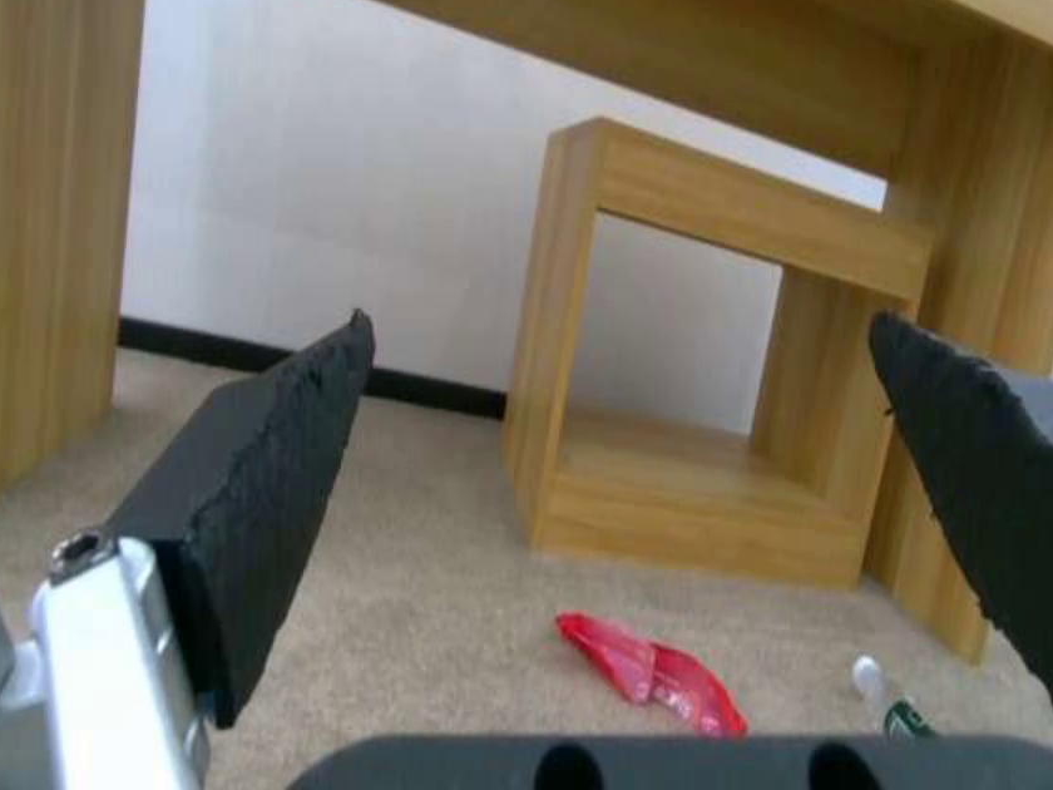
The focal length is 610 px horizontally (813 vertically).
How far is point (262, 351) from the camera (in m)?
1.223
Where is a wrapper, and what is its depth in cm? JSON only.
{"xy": [657, 672], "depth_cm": 67.0}
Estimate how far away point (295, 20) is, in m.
1.167
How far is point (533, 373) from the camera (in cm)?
103.5
